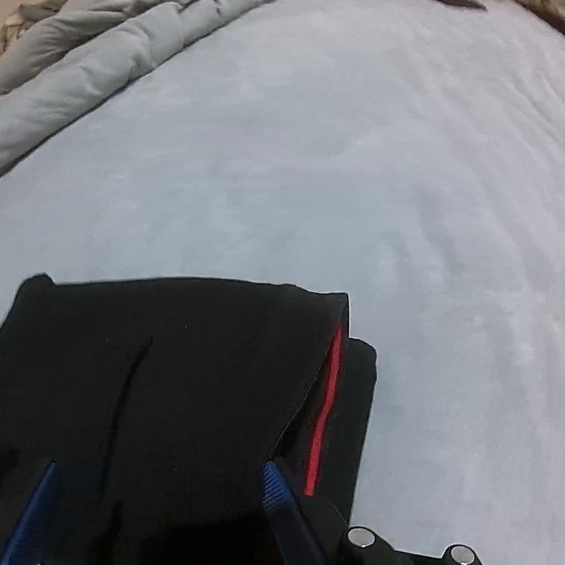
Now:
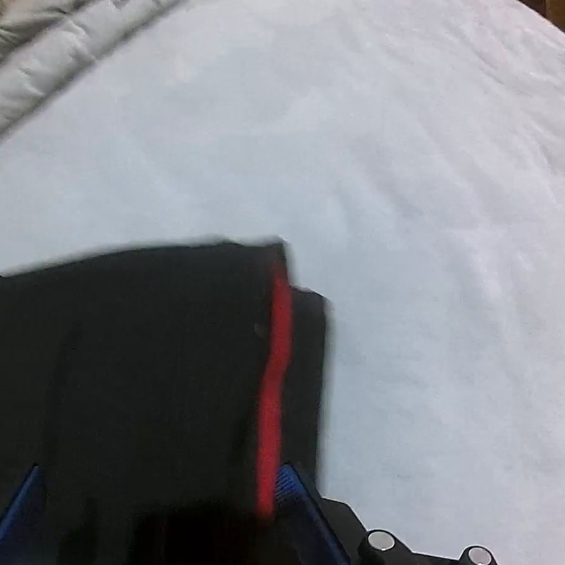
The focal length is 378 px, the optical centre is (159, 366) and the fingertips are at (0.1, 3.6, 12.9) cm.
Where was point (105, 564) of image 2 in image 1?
out of view
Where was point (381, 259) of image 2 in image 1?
[425, 313]
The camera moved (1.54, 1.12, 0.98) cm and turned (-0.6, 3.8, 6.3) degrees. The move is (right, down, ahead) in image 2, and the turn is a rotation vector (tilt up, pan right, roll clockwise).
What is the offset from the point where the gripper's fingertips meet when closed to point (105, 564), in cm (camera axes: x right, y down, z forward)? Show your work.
In image 1: out of view, so can't triangulate
Estimated depth ~ 14.3 cm
Right of the camera ~ -2.3 cm
Down from the camera ~ 8.4 cm
From the fingertips = (right, down, depth) - fingertips = (-2.3, 8.4, 14.3) - (0.1, 3.6, 12.9) = (-2.4, 4.8, 1.4) cm
If I closed now, would that point be between the fingertips? no
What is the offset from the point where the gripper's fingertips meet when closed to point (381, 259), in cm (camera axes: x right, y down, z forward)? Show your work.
In image 1: (425, 313)
Lens distortion: significant, but it mostly cancels in the depth
With the camera's turn undone = (425, 313) rotated by (0.6, -3.8, -6.3) degrees = (382, 285)
Disparity in y = 285 - 259 = 26 px
Pixels from centre = 285 - 366 = -81 px
Depth = (focal length * move down - pixels from centre * move ahead) / disparity = (378 * 1.12 - (-81) * 0.98) / 26 = (423.36 - (-79.38)) / 26 = 502.74 / 26 = 19.3 cm
Right of the camera ~ 13.4 cm
Down from the camera ~ -6.4 cm
From the fingertips = (right, down, depth) - fingertips = (13.4, -6.4, 19.3) - (0.1, 3.6, 12.9) = (13.3, -10.0, 6.4) cm
If I closed now, would that point be between the fingertips? no
